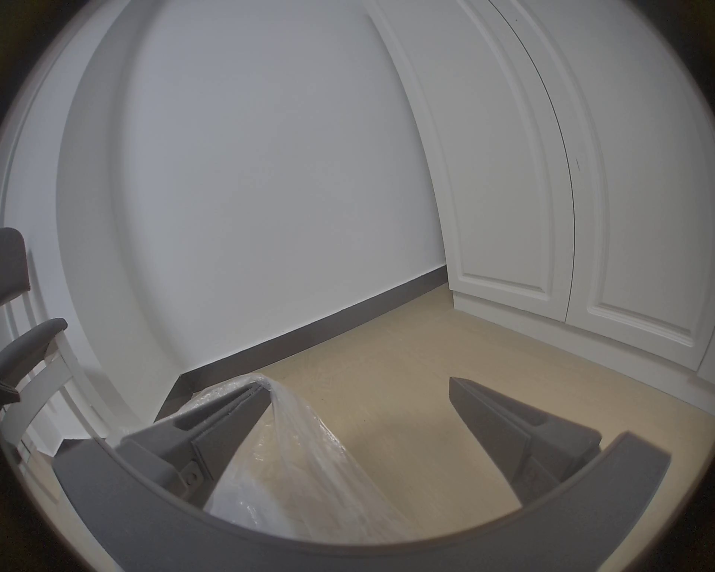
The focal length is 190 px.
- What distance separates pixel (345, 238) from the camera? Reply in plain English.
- I'd say 0.692 m.
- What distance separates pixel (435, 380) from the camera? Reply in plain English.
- I'd say 0.425 m.
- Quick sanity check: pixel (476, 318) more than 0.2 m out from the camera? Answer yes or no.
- yes
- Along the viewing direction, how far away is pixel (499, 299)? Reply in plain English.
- Estimated at 0.486 m.
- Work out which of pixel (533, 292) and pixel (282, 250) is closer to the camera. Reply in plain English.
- That's pixel (533, 292).
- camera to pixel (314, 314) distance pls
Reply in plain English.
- The depth is 0.700 m.
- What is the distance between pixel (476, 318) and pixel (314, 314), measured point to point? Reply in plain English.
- Straight line: 0.582 m.
